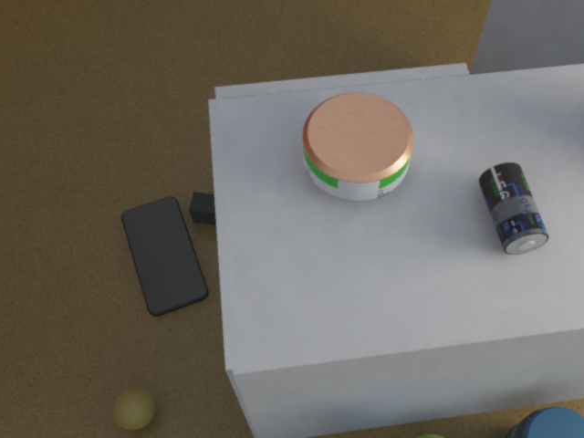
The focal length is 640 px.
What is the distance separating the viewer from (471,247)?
0.473 metres

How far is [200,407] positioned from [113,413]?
0.291ft

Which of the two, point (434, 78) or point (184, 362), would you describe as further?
point (184, 362)

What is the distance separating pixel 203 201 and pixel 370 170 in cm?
33.2

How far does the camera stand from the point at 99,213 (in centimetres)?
79.0

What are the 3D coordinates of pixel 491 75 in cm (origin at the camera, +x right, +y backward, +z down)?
(17.5, -55.5, -12.6)

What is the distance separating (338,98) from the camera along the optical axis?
502 mm

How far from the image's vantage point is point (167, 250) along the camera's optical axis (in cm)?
75.3

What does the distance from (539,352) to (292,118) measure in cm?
27.1

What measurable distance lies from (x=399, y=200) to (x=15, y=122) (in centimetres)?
58.7

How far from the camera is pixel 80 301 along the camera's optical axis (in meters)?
0.734

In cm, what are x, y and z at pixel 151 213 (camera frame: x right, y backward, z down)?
(-16.8, -77.8, -0.7)

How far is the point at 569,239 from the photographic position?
474mm

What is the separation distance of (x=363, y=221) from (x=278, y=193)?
0.229 feet

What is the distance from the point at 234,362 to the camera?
436 millimetres

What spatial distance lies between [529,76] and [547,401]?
1.097 feet

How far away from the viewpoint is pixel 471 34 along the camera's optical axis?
36.19 inches

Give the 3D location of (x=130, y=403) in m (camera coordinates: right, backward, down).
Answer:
(-0.158, -0.636, 0.180)

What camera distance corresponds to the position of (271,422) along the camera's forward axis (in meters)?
0.575
